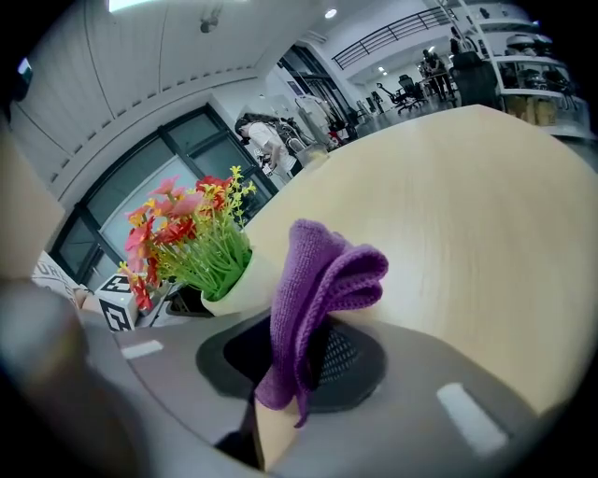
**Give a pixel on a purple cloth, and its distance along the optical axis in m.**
x=320, y=278, 0.066 metres

